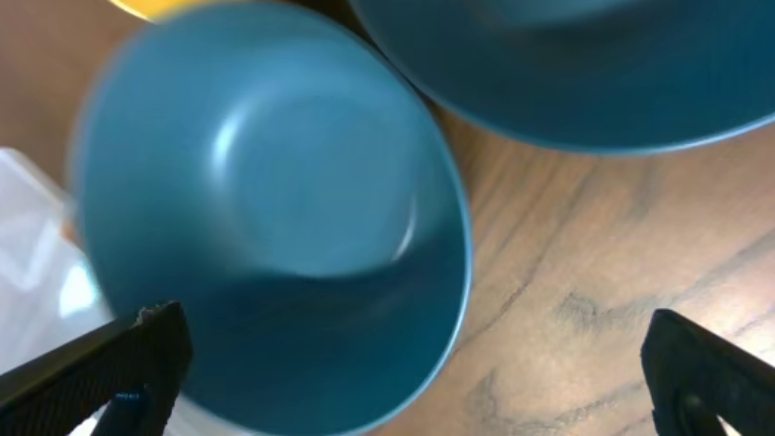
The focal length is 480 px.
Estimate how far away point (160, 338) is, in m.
0.09
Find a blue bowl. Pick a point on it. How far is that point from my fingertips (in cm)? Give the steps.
Where the fingertips would meet: pixel (408, 344), depth ≈ 9.5 cm
Blue bowl: pixel (269, 188), depth ≈ 24.6 cm
Ahead = object depth − fingertip depth = 24.6 − 9.5 = 15.1 cm
Right of the fingertips ≈ -7.2 cm
Down from the fingertips ≈ -2.5 cm
Straight-line distance = √(ahead² + right² + down²) = √(15.1² + (-7.2)² + (-2.5)²) = 16.9 cm
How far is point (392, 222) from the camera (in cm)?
22.8
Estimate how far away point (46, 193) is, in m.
0.29
